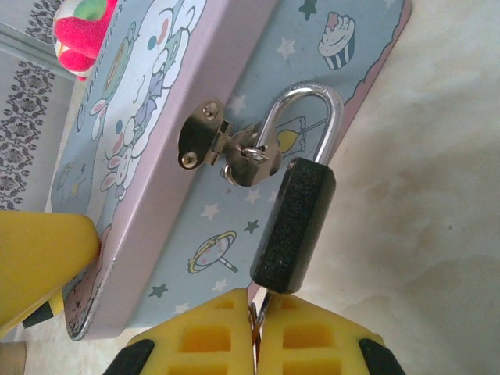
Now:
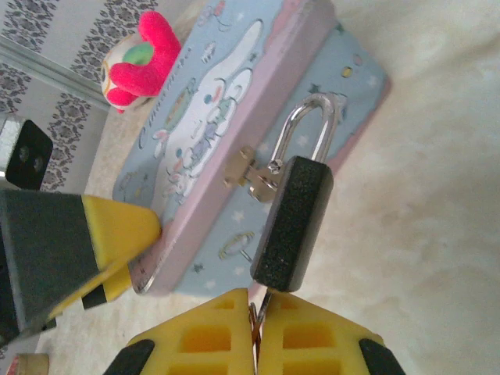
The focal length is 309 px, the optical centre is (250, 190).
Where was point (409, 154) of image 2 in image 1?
[403, 108]
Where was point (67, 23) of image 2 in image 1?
out of view
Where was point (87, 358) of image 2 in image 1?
[58, 349]
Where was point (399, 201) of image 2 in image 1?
[390, 170]
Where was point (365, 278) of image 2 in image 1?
[346, 270]
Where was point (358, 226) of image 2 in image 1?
[337, 203]
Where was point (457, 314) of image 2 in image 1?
[466, 321]
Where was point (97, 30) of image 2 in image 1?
out of view
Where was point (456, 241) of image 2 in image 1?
[465, 223]
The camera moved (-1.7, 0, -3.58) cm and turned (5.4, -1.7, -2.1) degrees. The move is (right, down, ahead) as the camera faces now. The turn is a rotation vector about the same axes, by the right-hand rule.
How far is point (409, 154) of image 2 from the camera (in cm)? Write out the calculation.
In image 1: (403, 108)
Lens distortion: small
With the camera's turn undone = (403, 108) rotated by (-5.4, 1.7, 2.1) degrees = (414, 143)
Shift in y = 143 - 154 = -11 px
Pixels from centre = 143 - 190 = -47 px
Depth = (focal length · move down - pixels from centre · move ahead) / shift = (309 · 0 - (-47) · (-3.58)) / (-11) = (0 - 168.26) / (-11) = -168.26 / (-11) = 15.3 cm
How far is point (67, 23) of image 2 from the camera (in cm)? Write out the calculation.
In image 1: out of view, so can't triangulate
Depth by eye ≈ 60.3 cm
